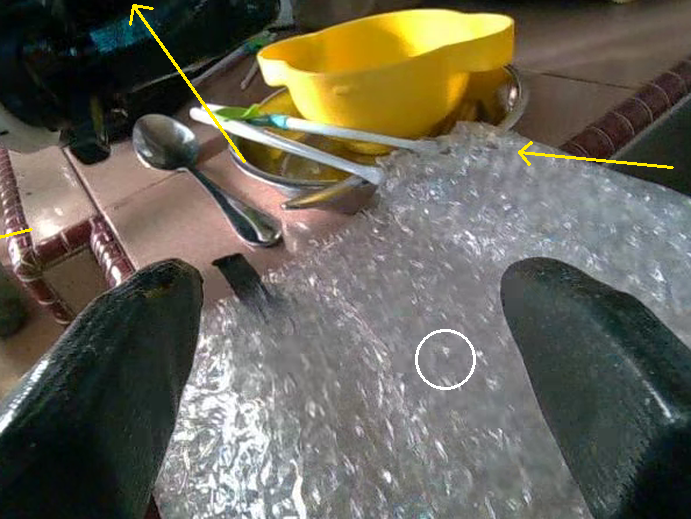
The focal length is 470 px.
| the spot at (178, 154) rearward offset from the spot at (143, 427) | 26 centimetres |
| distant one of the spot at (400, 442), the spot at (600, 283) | the spot at (400, 442) |
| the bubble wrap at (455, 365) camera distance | 12 centimetres |
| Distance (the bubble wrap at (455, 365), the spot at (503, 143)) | 9 centimetres |
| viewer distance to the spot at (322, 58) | 29 centimetres |
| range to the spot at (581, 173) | 15 centimetres |
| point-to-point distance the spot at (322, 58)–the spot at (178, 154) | 12 centimetres |
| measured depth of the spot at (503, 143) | 18 centimetres |
